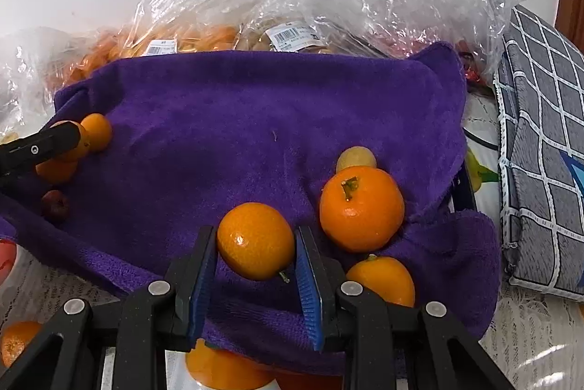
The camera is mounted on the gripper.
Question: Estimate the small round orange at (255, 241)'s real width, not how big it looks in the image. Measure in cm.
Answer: 2.9

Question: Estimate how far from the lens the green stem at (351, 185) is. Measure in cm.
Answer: 12.2

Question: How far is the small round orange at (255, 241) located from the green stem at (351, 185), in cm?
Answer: 5.0

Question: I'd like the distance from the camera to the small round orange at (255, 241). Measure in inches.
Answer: 4.1

